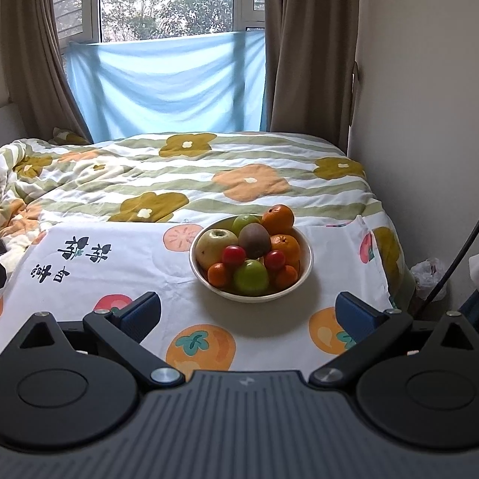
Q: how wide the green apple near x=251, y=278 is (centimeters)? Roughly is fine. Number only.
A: 5
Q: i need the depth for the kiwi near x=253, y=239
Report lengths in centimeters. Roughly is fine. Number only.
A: 42
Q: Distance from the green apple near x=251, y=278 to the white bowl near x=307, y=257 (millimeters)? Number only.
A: 114
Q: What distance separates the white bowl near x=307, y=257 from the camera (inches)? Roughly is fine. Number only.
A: 18
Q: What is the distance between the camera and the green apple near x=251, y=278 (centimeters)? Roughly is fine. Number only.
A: 38
